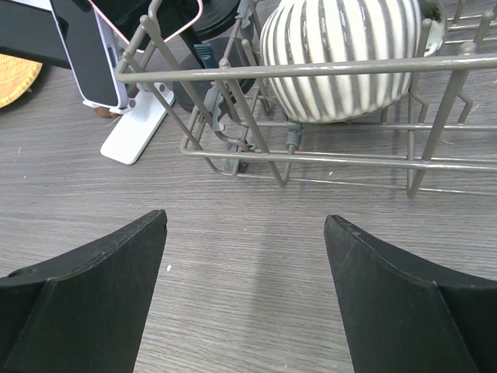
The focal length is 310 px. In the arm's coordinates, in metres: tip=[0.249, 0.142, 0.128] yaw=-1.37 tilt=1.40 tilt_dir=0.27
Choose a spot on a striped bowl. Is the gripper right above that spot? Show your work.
Striped bowl: pixel (306, 31)
Where the gripper would land: (299, 274)
Gap right in the picture ≈ 0.045 m
Gap up in the picture ≈ 0.099 m
Picture right, in the arm's axes = (cos(yaw), sin(yaw)) = (cos(-1.37), sin(-1.37)) = (0.199, -0.980)
Picture up, in the arm's axes = (-sin(yaw), cos(yaw)) = (0.980, 0.199)
Move = gap right * picture right + gap up * picture up = 0.045 * (0.199, -0.980) + 0.099 * (0.980, 0.199) = (0.106, -0.024) m
Target = tip + move = (0.249, 0.142) + (0.106, -0.024) = (0.355, 0.118) m
Length of the move = sqrt(0.106^2 + (-0.024)^2) = 0.109 m
Lined up (within 0.02 m)? 0.109 >= 0.02, so no
